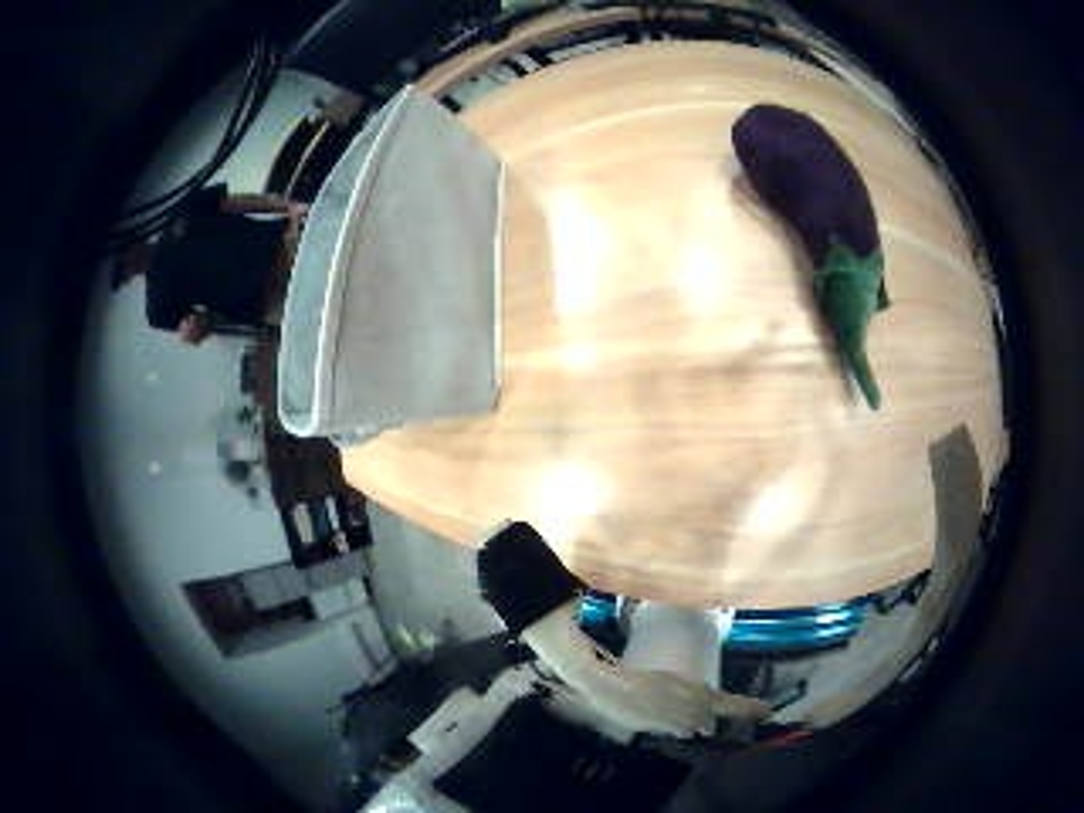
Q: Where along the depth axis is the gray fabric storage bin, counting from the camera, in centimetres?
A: 14.6 cm
